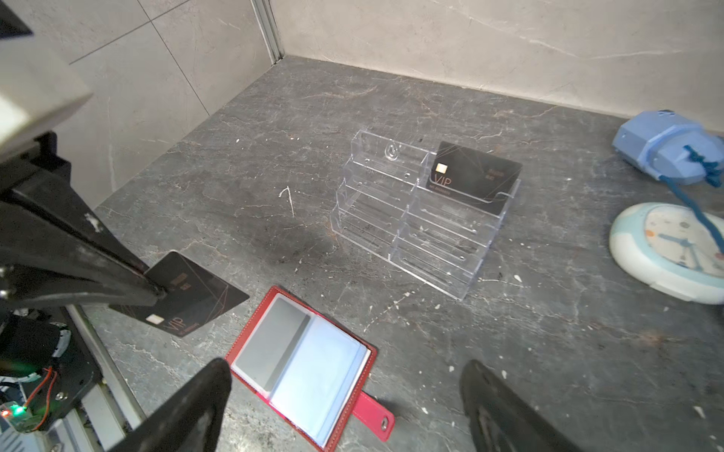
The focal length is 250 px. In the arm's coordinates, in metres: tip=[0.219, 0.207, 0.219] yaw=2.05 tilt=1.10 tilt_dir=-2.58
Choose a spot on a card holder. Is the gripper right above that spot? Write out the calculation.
Card holder: at (360, 405)
Going straight down, the gripper lands at: (375, 402)
Error right in the image ~ -0.016 m
Error up in the image ~ -0.003 m
Image right, in the arm's axes = (cos(yaw), sin(yaw)) = (cos(2.05), sin(2.05)) = (-0.461, 0.887)
Image up, in the arm's axes = (-sin(yaw), cos(yaw)) = (-0.887, -0.461)
Move = error right * image right + error up * image up = -0.016 * (-0.461, 0.887) + (-0.003) * (-0.887, -0.461) = (0.010, -0.013) m
Goal = tip + move = (0.219, 0.207) + (0.010, -0.013) = (0.229, 0.194) m
Distance to move = sqrt(0.010**2 + (-0.013)**2) = 0.016 m
Lined up (within 0.02 m)? 0.016 < 0.02, so yes
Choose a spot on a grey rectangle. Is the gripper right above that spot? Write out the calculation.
Grey rectangle: at (267, 350)
Going straight down, the gripper lands at: (375, 402)
Error right in the image ~ -0.124 m
Error up in the image ~ 0.050 m
Image right, in the arm's axes = (cos(yaw), sin(yaw)) = (cos(2.05), sin(2.05)) = (-0.461, 0.887)
Image up, in the arm's axes = (-sin(yaw), cos(yaw)) = (-0.887, -0.461)
Move = error right * image right + error up * image up = -0.124 * (-0.461, 0.887) + 0.050 * (-0.887, -0.461) = (0.013, -0.133) m
Goal = tip + move = (0.219, 0.207) + (0.013, -0.133) = (0.232, 0.074) m
Distance to move = sqrt(0.013**2 + (-0.133)**2) = 0.134 m
Lined up (within 0.02 m)? 0.134 >= 0.02, so no
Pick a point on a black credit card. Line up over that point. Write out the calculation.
Black credit card: at (471, 176)
Going straight down, the gripper lands at: (375, 402)
Error right in the image ~ 0.128 m
Error up in the image ~ 0.194 m
Image right, in the arm's axes = (cos(yaw), sin(yaw)) = (cos(2.05), sin(2.05)) = (-0.461, 0.887)
Image up, in the arm's axes = (-sin(yaw), cos(yaw)) = (-0.887, -0.461)
Move = error right * image right + error up * image up = 0.128 * (-0.461, 0.887) + 0.194 * (-0.887, -0.461) = (-0.231, 0.024) m
Goal = tip + move = (0.219, 0.207) + (-0.231, 0.024) = (-0.012, 0.231) m
Distance to move = sqrt((-0.231)**2 + 0.024**2) = 0.232 m
Lined up before the move (within 0.02 m)? 0.232 >= 0.02, so no
